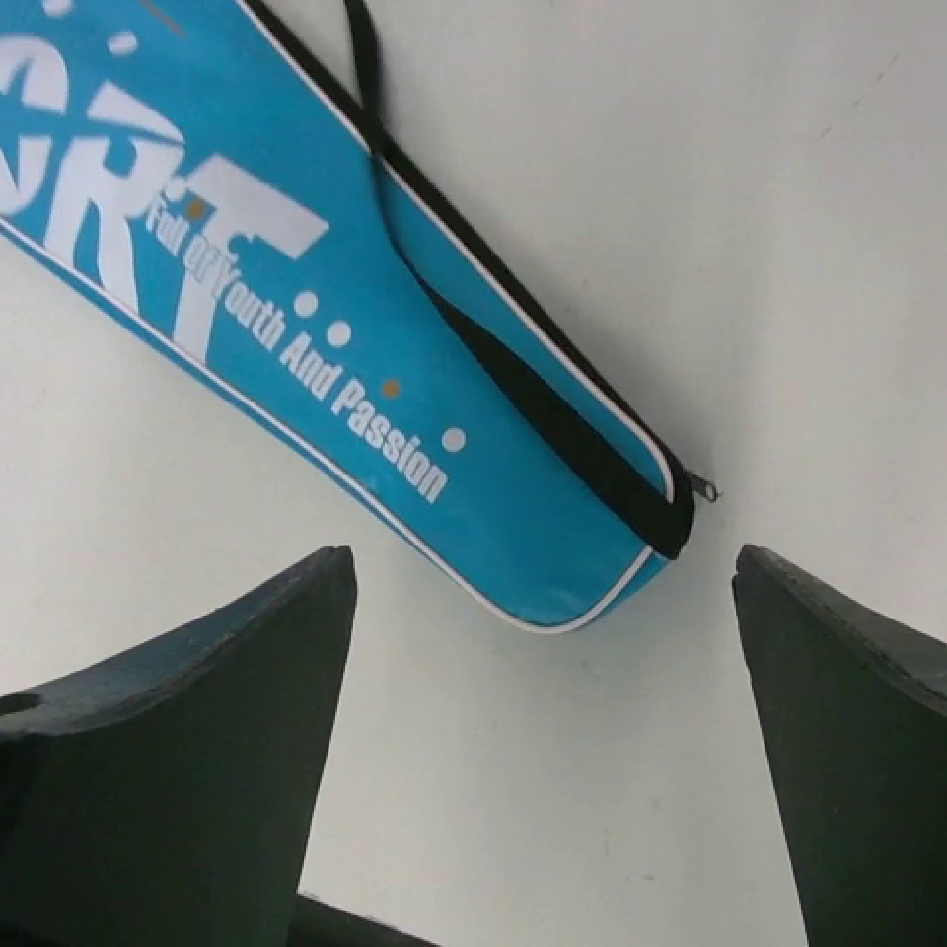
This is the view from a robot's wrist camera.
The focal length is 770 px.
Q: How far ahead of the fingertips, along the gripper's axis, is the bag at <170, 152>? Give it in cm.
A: Looks like 31.3 centimeters.
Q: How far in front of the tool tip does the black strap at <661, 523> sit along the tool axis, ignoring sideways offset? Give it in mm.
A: About 98 millimeters along the axis.
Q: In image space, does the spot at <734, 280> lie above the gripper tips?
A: Yes.
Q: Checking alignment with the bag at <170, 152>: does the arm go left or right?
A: For the bag at <170, 152>, it's left.
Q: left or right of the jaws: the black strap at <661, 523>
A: Right, I think.
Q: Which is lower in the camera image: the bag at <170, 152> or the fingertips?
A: In the camera image, the fingertips appear lower than the bag at <170, 152>.
